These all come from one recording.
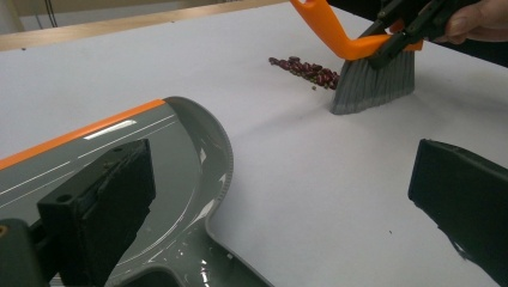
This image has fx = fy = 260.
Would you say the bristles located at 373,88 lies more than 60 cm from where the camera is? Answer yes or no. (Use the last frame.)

No

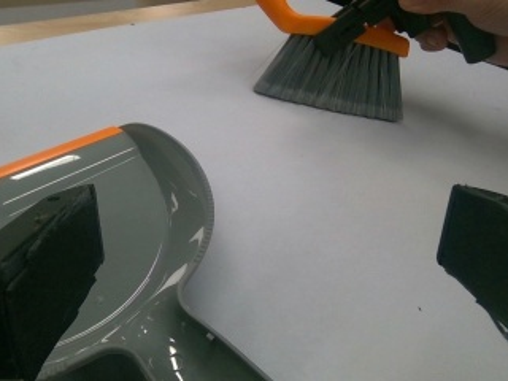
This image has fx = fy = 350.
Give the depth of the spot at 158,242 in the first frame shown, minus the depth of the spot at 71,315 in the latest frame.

8.2 cm

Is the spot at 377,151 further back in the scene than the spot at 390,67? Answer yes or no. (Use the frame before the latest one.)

No

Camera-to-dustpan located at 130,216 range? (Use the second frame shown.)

19.5 cm

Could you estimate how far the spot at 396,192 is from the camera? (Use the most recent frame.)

26.2 cm

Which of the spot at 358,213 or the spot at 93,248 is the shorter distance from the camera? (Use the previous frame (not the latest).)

The spot at 93,248

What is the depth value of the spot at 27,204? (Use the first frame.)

16.2 cm

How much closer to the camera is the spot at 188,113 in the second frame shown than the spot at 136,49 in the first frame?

4.6 cm

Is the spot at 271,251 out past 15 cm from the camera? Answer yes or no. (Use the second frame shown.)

Yes

